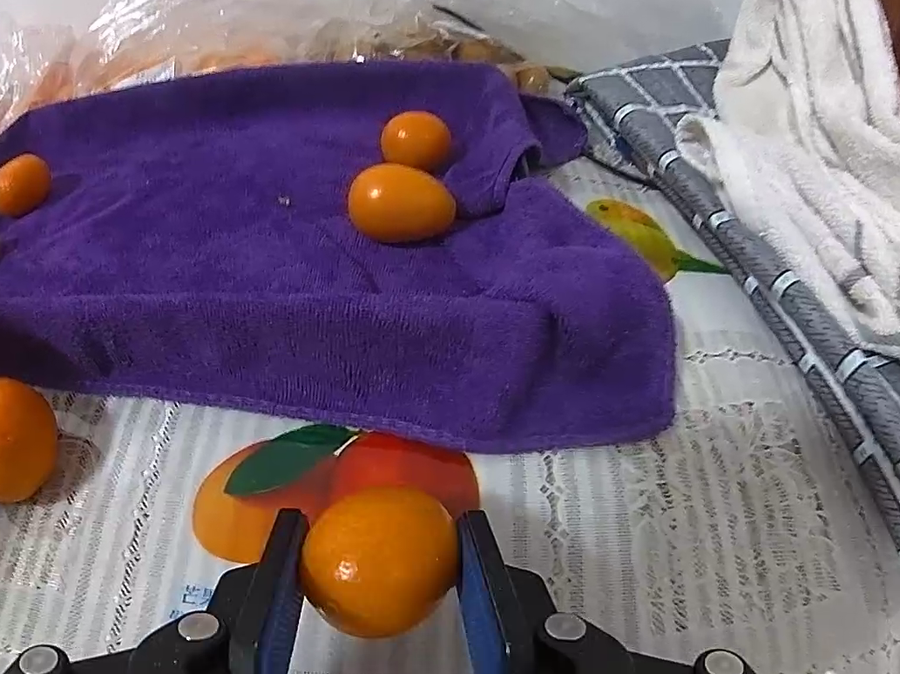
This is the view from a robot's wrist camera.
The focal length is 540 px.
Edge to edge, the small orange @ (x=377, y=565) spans 0.029 m.
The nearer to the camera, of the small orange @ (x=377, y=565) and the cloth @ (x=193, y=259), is the small orange.
